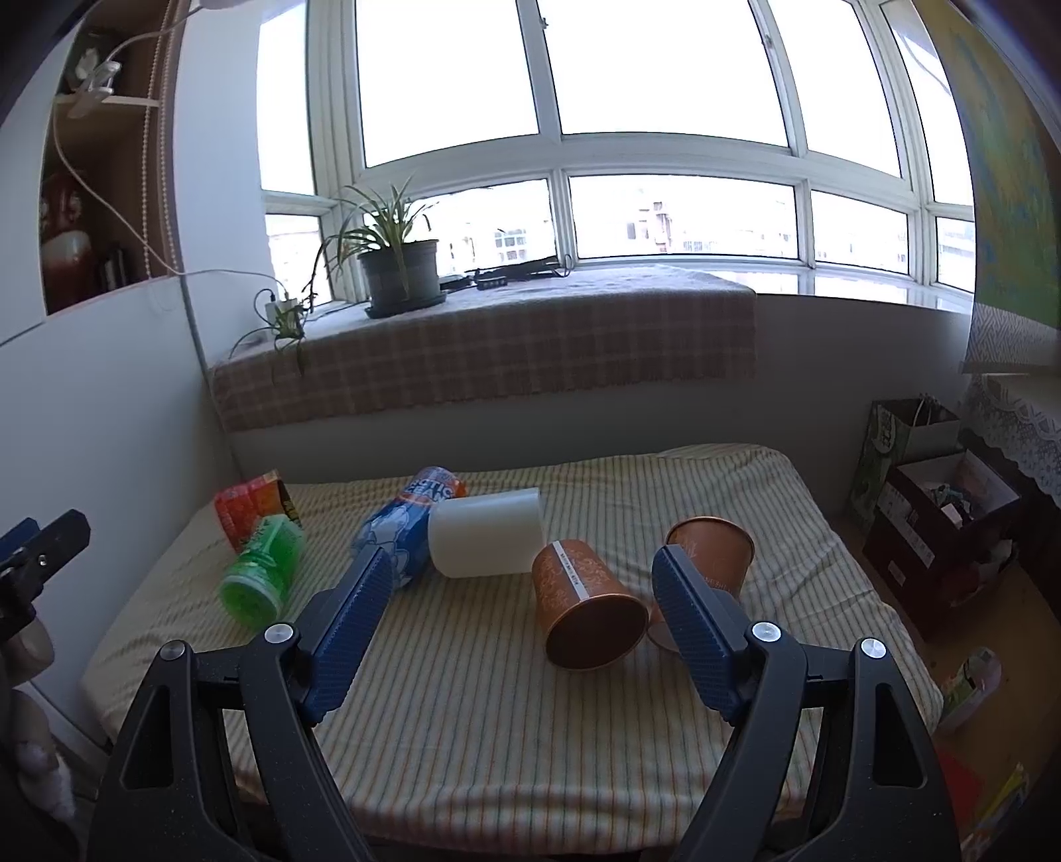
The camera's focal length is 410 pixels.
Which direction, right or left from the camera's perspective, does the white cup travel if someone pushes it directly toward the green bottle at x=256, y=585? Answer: left
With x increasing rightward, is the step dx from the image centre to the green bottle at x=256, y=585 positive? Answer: no
